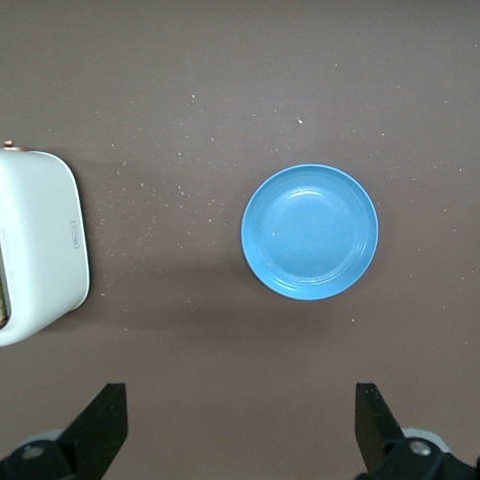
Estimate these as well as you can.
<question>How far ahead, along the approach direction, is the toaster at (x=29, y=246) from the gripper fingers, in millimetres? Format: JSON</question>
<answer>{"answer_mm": 264}</answer>
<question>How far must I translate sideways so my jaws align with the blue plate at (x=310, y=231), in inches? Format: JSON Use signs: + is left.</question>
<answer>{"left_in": -2.9}</answer>
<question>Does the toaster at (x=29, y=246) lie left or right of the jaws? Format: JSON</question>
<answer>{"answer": "left"}</answer>
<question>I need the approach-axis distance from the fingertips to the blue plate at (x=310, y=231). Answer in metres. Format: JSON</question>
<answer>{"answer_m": 0.416}</answer>
